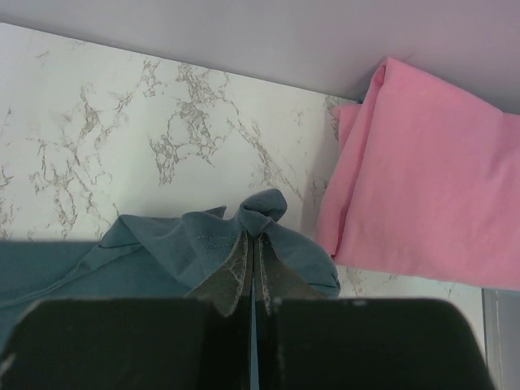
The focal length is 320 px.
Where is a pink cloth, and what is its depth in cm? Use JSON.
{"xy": [421, 201], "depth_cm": 27.0}
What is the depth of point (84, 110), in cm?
31.1
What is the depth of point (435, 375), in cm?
2.9
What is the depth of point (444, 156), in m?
0.278
